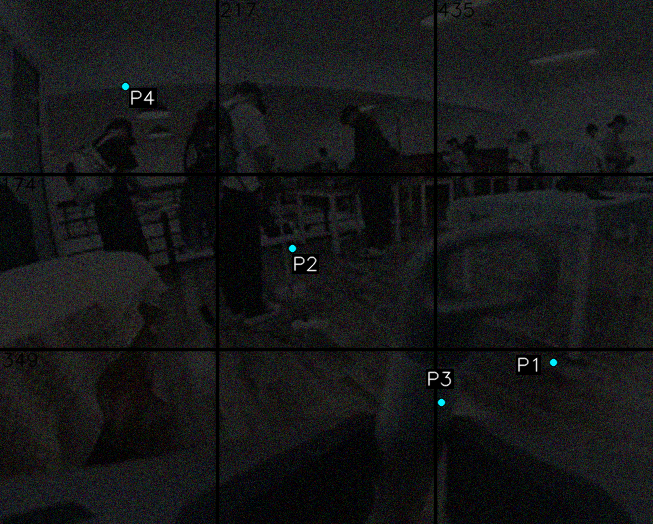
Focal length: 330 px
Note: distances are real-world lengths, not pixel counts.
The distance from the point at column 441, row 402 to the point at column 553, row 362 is 1.65 m.
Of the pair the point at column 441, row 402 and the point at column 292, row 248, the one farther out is the point at column 292, row 248.
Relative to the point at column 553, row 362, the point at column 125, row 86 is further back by 2.04 m.
